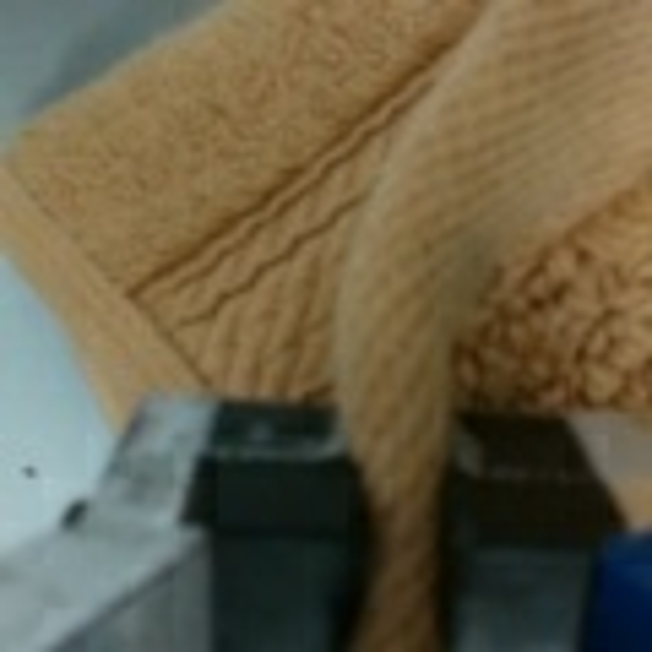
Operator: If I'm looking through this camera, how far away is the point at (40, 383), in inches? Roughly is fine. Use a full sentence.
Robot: The point at (40, 383) has a depth from the camera of 7 inches.
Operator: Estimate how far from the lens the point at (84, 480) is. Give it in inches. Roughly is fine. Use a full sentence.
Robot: The camera is separated from the point at (84, 480) by 8 inches.
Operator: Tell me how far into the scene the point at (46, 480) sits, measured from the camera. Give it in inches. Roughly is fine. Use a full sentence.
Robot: Along the camera's viewing axis, the point at (46, 480) is 8 inches out.
